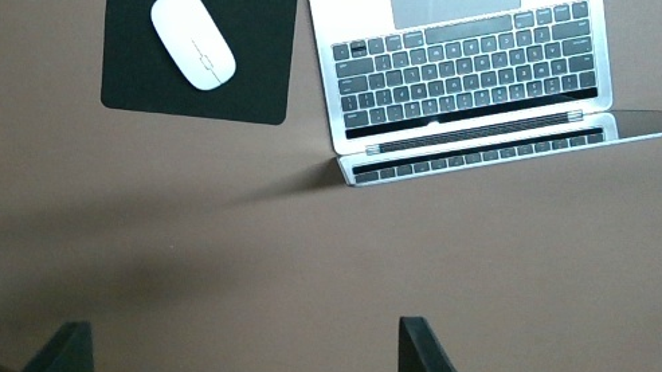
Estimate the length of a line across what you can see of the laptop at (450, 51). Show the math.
Real span: about 30.2 cm
Endpoints: (323, 75), (604, 24)
Span in the image = sqrt((604 - 323)^2 + (75 - 24)^2) = 286 px
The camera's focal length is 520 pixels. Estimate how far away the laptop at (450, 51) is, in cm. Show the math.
Depth = focal length * real span / span in the image = 520 * 30.2 / 286 = 54.9 cm
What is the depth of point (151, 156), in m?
0.59
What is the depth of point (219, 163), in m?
0.58
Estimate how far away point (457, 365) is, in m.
0.60
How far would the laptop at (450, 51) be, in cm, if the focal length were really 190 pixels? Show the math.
Depth = focal length * real span / span in the image = 190 * 30.2 / 286 = 20.1 cm
